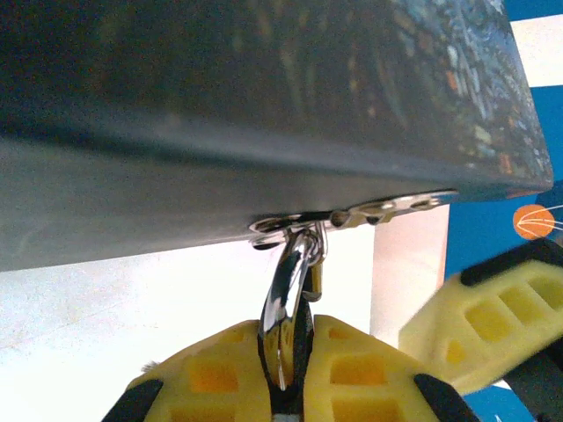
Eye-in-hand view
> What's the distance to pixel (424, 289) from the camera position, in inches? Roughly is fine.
It's about 27 inches away.
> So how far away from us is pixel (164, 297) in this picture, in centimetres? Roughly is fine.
Estimated at 17 centimetres.
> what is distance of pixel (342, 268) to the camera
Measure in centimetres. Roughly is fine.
Close to 47 centimetres.
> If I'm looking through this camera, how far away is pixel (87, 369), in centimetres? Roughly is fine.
The depth is 14 centimetres.
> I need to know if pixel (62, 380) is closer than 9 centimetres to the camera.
no
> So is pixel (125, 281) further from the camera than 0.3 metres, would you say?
no
